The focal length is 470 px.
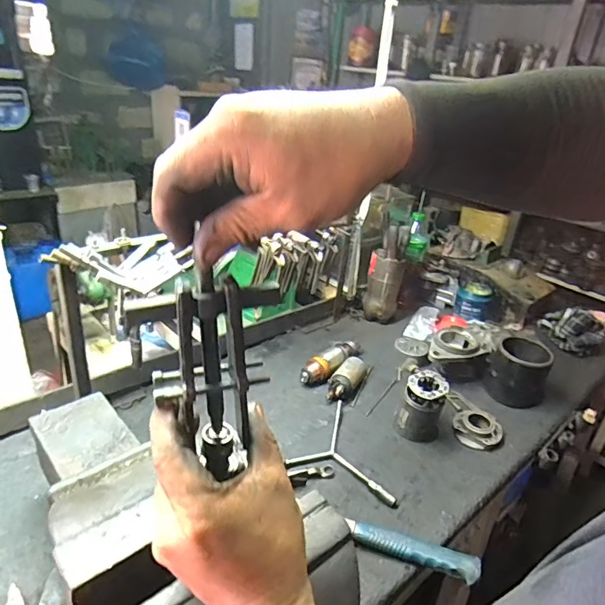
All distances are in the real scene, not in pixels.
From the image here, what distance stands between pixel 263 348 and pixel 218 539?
0.85 m

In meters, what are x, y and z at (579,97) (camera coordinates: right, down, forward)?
(0.174, -0.128, 0.298)

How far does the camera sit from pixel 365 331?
4.071 feet

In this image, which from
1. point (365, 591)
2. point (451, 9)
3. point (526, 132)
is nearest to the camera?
point (526, 132)

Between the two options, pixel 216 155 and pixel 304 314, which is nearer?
pixel 216 155

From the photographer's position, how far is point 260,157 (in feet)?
0.79

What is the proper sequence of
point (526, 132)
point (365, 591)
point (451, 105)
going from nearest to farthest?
point (451, 105), point (526, 132), point (365, 591)

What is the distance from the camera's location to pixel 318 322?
4.047 ft

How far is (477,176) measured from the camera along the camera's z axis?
12.58 inches

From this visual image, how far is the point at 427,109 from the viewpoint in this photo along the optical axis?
0.27 metres

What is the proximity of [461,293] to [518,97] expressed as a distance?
103.8 cm

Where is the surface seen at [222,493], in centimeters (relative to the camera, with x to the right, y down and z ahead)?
(-4.7, 11.3, 27.9)

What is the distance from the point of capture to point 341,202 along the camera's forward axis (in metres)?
0.26

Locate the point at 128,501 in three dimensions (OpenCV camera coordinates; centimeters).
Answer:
(-15.0, 17.2, 40.7)

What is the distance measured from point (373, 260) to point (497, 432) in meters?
0.52

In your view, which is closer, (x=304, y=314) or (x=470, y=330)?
(x=470, y=330)

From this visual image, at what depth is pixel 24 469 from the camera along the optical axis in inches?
29.67

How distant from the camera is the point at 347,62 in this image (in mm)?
2591

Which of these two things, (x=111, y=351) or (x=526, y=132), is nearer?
(x=526, y=132)

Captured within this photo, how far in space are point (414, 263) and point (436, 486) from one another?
0.68 metres

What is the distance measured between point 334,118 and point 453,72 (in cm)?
235.2

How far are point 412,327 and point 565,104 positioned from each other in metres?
0.97

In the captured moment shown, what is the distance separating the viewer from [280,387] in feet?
3.23
